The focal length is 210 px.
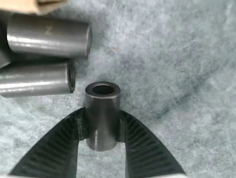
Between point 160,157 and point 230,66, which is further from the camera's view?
point 230,66

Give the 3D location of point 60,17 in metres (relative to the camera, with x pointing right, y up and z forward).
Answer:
(-0.028, 0.035, 0.100)

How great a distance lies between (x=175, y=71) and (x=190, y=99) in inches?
0.78

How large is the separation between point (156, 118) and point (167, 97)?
0.015m

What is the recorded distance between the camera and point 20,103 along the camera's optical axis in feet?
0.388

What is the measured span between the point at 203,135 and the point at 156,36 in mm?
68

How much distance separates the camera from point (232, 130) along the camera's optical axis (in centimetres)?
12.6

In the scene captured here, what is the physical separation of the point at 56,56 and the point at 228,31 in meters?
0.087

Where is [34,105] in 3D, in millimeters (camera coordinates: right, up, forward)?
(-48, -9, 119)

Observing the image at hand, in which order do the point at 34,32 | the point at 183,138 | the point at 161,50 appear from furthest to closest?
1. the point at 183,138
2. the point at 161,50
3. the point at 34,32

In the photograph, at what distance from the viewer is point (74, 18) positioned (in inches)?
3.94

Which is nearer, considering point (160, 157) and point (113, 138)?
point (160, 157)

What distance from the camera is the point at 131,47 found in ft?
0.350

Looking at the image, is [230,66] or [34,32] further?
[230,66]

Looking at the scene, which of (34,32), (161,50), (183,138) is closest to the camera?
(34,32)

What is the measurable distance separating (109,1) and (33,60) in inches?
1.87

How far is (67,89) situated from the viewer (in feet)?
0.327

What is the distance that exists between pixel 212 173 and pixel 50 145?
10.8cm

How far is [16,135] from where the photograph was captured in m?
0.126

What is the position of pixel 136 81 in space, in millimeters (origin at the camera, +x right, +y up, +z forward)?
(10, 4, 114)

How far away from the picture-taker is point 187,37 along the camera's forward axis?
0.343 feet

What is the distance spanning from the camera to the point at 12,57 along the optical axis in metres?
0.097

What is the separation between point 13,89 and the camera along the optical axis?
0.097m
